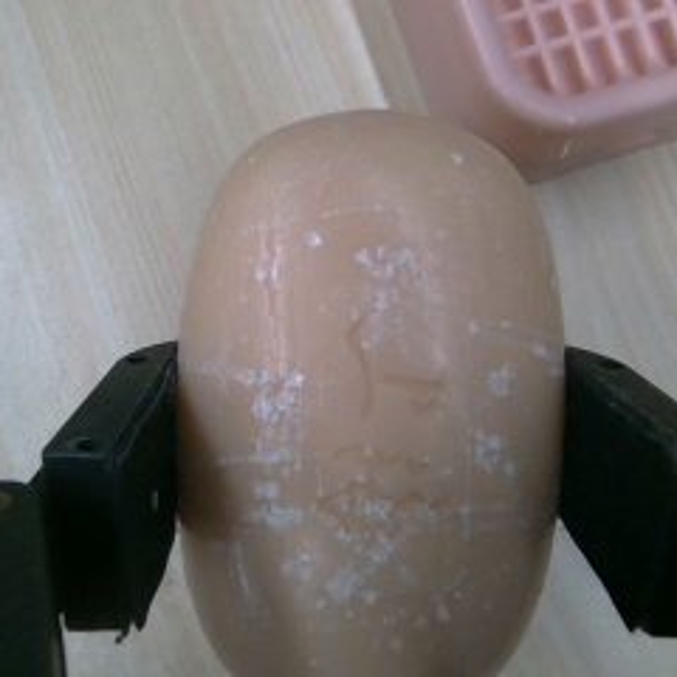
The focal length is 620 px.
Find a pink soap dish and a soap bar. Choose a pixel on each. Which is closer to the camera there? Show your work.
Pink soap dish: pixel (579, 80), depth ≈ 13.9 cm
Soap bar: pixel (368, 401), depth ≈ 7.2 cm
Compare the depths: 7.2 < 13.9
Closer: soap bar
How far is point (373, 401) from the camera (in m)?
0.072
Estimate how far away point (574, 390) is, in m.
0.084
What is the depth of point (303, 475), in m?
0.073
